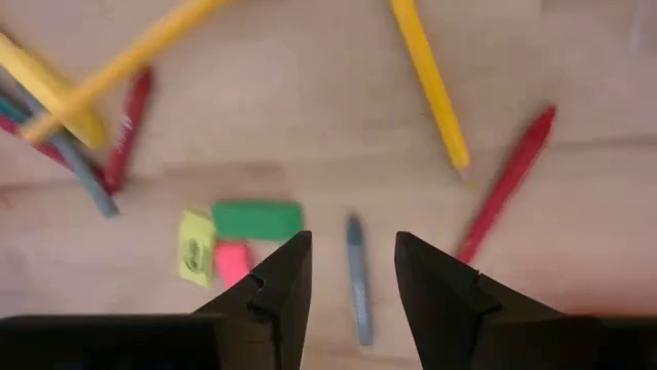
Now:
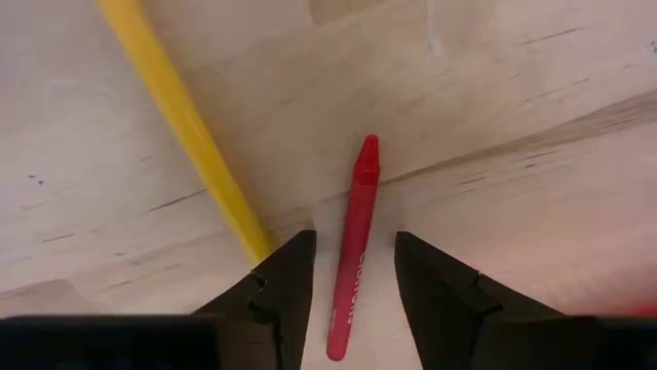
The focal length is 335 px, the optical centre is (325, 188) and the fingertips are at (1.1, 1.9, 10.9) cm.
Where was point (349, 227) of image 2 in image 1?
[505, 176]
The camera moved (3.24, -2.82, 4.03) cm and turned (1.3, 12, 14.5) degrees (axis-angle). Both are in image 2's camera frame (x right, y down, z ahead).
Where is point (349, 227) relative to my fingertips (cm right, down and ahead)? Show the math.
Same point in image 1: (505, 176)
Lens distortion: small
Corrected for the turn = (505, 176) rotated by (-1.3, -12, -14.5) degrees = (416, 152)
Shift in y = 152 - 227 = -75 px
Pixels from centre = 152 - 188 = -36 px
Depth = (focal length * move down - pixels from centre * move ahead) / shift = (335 * (-2.82) - (-36) * 4.03) / (-75) = (-944.7 - (-145.08)) / (-75) = -799.62 / (-75) = 10.7 cm
Right of the camera = (x - centre x) * depth / focal length = (349 - 325) * 10.7 / 335 = 0.8 cm
Down from the camera = (y - centre y) * depth / focal length = (227 - 188) * 10.7 / 335 = 1.2 cm
Offset = (right, down, depth) - fingertips = (0.8, 1.2, 10.7) - (1.1, 1.9, 10.9) = (-0.3, -0.7, -0.2) cm
Would the fingertips close on that exact spot? yes
